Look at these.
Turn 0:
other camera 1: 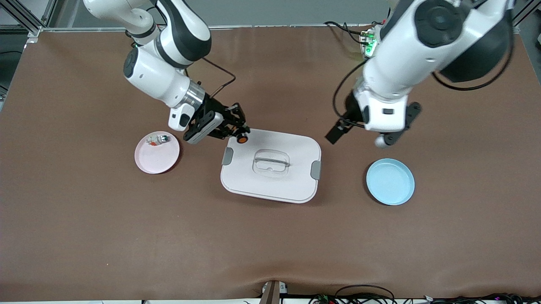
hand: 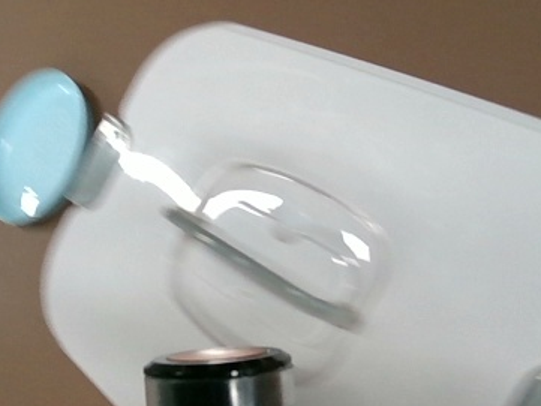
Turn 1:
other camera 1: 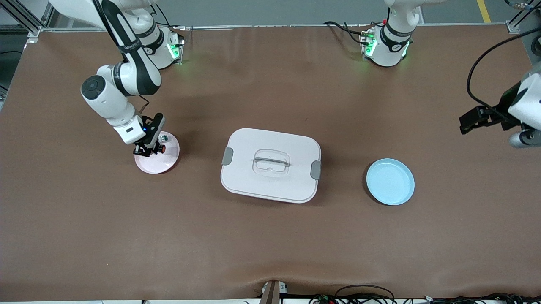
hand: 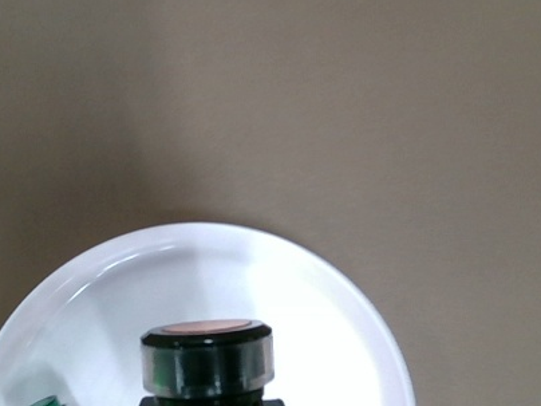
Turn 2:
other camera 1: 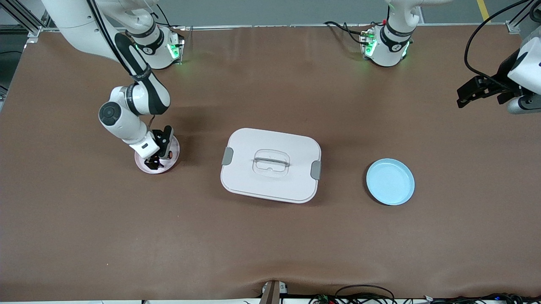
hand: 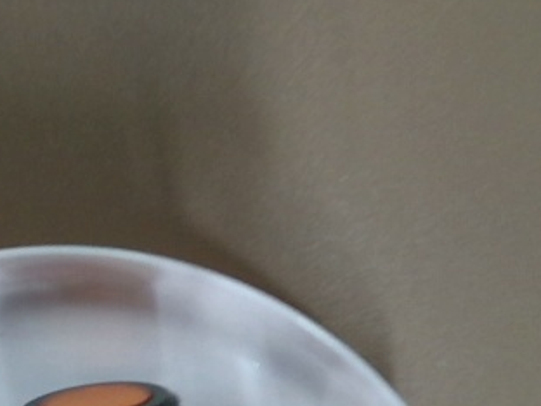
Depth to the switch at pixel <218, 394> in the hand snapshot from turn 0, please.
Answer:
Around 4.6 in.
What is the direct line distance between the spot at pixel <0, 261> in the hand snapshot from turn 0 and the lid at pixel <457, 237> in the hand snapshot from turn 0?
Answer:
Around 21.9 in.
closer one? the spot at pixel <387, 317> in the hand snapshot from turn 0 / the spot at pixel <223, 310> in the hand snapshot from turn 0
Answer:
The spot at pixel <387, 317> in the hand snapshot from turn 0.
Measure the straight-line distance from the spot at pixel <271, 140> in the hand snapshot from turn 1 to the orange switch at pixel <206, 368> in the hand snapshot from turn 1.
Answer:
Around 5.1 in.
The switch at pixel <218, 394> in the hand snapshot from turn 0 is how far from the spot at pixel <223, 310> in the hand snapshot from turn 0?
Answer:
Around 7.5 in.
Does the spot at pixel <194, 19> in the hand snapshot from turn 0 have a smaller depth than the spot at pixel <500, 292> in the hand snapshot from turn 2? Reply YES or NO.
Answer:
NO.
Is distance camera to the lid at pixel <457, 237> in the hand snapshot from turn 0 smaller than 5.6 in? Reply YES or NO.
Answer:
NO.
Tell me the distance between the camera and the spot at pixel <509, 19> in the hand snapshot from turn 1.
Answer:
Around 9.7 in.
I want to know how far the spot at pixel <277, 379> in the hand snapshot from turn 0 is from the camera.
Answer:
Around 4.8 in.
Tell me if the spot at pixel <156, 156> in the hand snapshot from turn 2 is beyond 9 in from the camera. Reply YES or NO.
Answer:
NO.
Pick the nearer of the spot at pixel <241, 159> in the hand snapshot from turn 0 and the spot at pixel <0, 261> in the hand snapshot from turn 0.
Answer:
The spot at pixel <241, 159> in the hand snapshot from turn 0.
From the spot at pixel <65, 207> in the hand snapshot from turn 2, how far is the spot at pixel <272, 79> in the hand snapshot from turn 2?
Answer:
Around 2.1 in.
